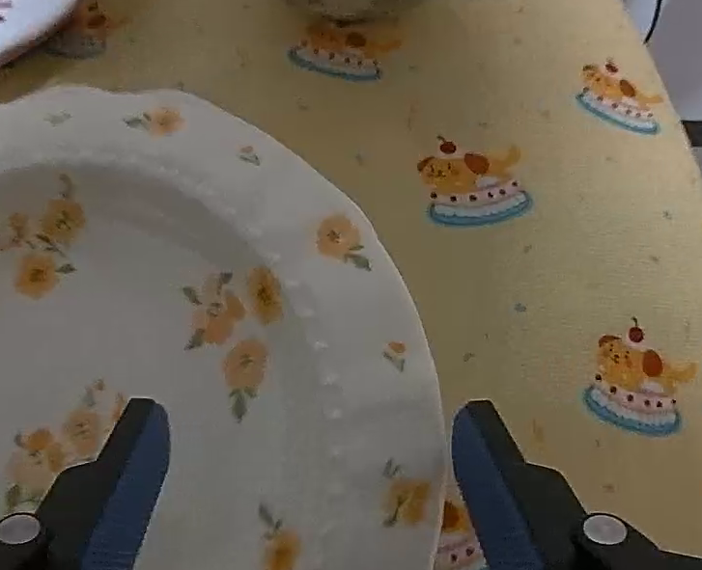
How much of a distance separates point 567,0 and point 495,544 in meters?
0.242

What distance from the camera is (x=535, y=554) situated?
0.075 meters

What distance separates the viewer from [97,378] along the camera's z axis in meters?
0.158

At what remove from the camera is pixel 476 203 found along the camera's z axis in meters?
0.198

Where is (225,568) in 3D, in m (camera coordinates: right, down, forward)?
(-0.031, 0.072, 0.136)

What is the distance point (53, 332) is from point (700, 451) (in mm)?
209

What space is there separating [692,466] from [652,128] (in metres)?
0.131

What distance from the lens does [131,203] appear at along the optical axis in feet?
0.524

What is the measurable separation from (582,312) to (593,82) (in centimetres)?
10.1

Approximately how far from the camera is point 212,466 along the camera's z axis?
0.492ft

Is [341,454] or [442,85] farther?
[442,85]

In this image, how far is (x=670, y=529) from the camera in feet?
0.523

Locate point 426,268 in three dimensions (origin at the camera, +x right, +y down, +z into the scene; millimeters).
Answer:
(24, -5, 189)

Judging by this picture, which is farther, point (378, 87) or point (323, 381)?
point (378, 87)

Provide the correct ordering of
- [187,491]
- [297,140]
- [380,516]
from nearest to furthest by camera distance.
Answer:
1. [380,516]
2. [187,491]
3. [297,140]

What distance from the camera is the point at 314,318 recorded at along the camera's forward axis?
0.458 feet

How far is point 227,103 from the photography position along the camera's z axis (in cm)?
21.0

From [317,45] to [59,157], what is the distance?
0.374 feet

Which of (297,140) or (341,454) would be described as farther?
(297,140)

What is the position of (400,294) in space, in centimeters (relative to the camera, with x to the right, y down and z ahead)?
(1.2, 0.2, 14.1)

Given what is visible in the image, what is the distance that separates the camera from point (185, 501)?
0.148 metres

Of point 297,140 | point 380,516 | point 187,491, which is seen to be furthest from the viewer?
point 297,140

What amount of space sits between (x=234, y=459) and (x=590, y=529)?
98mm
